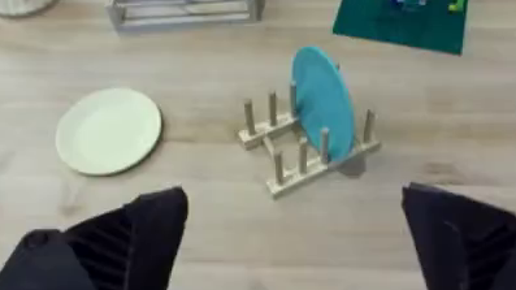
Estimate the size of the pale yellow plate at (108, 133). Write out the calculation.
True size: about 11.6 cm
Edge pixels: (56, 131), (160, 131)
Apparent size = 160 - 56 = 104 px
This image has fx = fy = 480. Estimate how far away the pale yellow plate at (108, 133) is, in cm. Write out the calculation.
Depth = focal length * true size / apparent size = 480 * 11.6 / 104 = 53.5 cm
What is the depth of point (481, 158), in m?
0.502
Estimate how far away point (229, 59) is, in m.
0.584
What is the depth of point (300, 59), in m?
0.466
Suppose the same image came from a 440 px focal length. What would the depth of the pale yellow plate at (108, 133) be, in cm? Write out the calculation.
Depth = focal length * true size / apparent size = 440 * 11.6 / 104 = 49.1 cm
